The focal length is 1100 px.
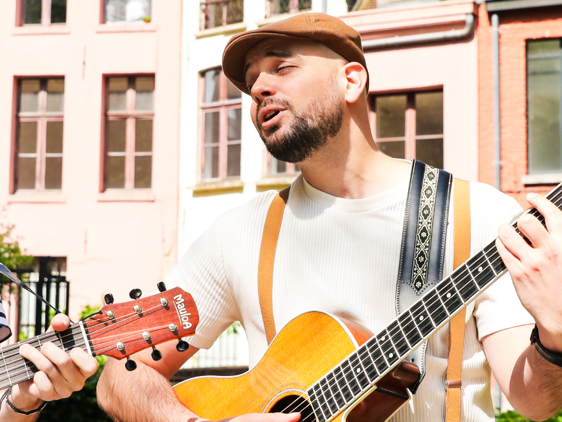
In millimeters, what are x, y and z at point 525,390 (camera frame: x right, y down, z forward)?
(527, 390, 2464)

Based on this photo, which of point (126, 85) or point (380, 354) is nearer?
point (380, 354)

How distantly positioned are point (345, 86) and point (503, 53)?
48.8ft

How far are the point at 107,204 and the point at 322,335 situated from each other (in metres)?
17.0

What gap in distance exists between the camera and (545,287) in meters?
2.24

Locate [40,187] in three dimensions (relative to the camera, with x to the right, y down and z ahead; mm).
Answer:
(-4353, -421, 19703)

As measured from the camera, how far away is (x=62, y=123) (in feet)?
65.2

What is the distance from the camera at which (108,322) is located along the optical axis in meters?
2.53

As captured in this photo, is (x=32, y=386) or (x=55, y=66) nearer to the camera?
(x=32, y=386)

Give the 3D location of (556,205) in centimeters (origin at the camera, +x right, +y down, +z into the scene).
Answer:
(59, -1, 246)

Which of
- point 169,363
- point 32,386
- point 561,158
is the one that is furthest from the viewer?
point 561,158

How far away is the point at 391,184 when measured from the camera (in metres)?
2.80

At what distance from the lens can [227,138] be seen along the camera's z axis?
18.9 meters

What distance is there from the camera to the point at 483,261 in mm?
2471

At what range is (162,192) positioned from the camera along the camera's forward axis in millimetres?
19246

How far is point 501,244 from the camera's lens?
2.30m

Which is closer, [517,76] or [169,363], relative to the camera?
[169,363]

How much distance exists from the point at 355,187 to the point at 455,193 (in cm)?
25

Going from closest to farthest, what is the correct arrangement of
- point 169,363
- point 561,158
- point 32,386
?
point 32,386 → point 169,363 → point 561,158

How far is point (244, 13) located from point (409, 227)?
16842mm

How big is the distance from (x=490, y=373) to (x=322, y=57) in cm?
87

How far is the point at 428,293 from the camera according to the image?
2534mm

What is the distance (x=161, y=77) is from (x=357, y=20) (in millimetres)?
3767
